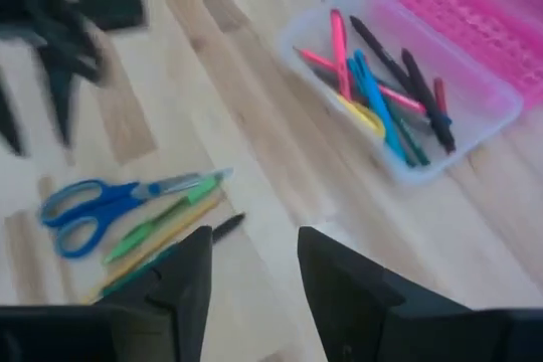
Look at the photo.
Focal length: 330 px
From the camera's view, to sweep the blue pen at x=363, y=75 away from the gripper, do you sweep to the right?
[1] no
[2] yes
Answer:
2
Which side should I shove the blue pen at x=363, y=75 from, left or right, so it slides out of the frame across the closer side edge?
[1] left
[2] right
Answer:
1
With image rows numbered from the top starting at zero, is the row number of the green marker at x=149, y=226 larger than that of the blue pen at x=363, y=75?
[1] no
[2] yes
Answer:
2
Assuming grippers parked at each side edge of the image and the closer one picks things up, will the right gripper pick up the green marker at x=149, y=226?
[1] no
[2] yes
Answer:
1
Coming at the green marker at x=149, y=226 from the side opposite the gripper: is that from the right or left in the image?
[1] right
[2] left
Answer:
2
